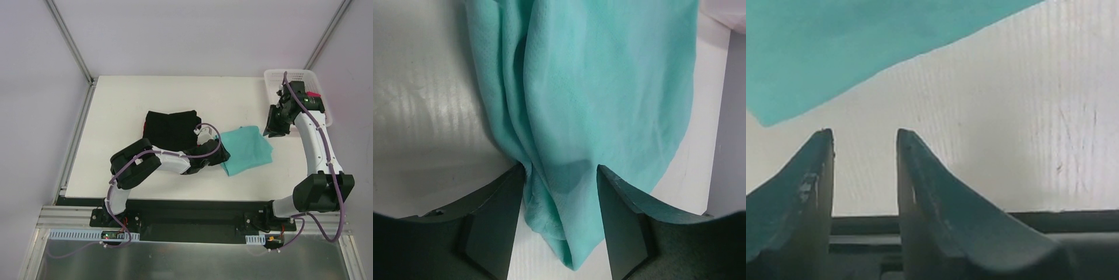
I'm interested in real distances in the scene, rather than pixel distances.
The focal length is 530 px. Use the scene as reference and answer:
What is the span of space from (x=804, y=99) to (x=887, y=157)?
8.2cm

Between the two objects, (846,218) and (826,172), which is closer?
(826,172)

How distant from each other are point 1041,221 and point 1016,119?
0.308 ft

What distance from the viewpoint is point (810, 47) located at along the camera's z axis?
1.009 ft

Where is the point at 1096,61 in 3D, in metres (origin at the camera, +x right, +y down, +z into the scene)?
(0.099, -0.048, 0.330)

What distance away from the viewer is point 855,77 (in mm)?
321

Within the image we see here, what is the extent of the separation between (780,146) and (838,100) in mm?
67

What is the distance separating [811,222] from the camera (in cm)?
9.9

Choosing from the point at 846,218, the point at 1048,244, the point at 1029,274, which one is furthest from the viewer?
the point at 846,218

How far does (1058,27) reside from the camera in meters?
0.318

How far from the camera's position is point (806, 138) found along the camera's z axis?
1.259ft

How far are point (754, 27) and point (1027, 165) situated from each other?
8.16 inches

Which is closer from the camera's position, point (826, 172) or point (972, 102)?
point (826, 172)

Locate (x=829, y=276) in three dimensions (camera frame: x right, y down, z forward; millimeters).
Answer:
(-91, 118, 467)

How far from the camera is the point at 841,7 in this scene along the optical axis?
292 millimetres

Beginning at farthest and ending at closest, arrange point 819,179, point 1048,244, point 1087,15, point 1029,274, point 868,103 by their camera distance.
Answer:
point 868,103, point 1087,15, point 819,179, point 1048,244, point 1029,274

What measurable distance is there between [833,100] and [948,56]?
0.087 metres

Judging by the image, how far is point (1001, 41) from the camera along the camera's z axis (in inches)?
12.82

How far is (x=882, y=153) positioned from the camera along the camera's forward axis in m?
0.386

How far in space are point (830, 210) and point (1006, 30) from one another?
8.27 inches

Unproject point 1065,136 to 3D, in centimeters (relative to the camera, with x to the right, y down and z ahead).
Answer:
(8.7, -0.4, 36.5)

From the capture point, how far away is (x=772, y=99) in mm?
333

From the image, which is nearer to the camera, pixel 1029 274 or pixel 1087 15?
pixel 1029 274
